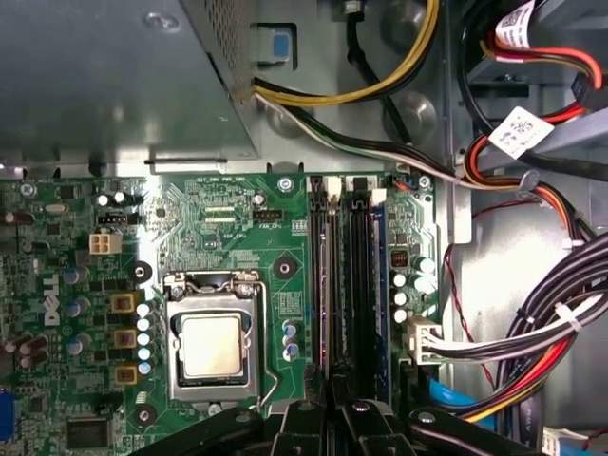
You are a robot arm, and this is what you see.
Question: Tell me how far into the scene the spot at pixel 125,277 sits, measured from the camera.
Answer: Roughly 194 millimeters.

Question: Could you estimate how far the processor socket at 211,345 is from the camera?
Answer: Roughly 190 millimeters.

Question: From where this photo was taken, how far away is the spot at pixel 520,104?
Answer: Roughly 205 millimeters.

Question: Determine whether the metal power supply at 105,77 is positioned at a distance of less than 41 millimeters from the camera.
Answer: No.

